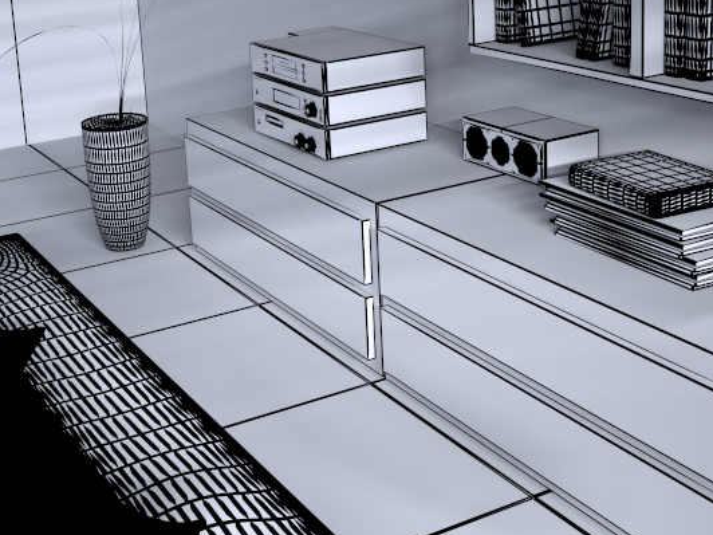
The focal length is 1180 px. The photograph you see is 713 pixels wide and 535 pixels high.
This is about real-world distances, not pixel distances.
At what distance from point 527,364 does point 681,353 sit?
1.33ft

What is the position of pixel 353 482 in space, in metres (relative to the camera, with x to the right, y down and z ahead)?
(-0.01, 0.44, 2.56)

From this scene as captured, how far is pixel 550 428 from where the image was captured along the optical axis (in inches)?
95.2

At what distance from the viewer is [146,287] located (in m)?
3.61

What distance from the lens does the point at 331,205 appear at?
299 centimetres

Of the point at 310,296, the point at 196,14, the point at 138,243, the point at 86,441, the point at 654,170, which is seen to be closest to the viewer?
the point at 86,441

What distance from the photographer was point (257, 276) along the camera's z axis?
11.4ft

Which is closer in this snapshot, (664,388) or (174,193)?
(664,388)

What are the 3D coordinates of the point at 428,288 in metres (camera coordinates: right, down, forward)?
(0.16, 0.04, 2.68)

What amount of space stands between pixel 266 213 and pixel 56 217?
4.19ft

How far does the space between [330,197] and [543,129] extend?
56 cm

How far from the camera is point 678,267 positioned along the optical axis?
2.28 metres

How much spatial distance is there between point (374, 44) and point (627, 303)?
134 cm

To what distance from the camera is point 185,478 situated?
149 centimetres

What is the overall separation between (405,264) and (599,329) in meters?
0.61

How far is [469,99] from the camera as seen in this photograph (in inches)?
132

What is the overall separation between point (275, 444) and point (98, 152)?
4.69 feet

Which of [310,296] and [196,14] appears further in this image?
[196,14]

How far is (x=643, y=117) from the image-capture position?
9.19 ft

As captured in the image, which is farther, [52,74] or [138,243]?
[52,74]

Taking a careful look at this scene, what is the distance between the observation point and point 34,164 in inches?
197

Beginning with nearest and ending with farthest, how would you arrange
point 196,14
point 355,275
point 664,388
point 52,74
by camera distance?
point 664,388 < point 355,275 < point 196,14 < point 52,74

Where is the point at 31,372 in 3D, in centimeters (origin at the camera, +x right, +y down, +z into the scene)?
(-49, 16, 180)
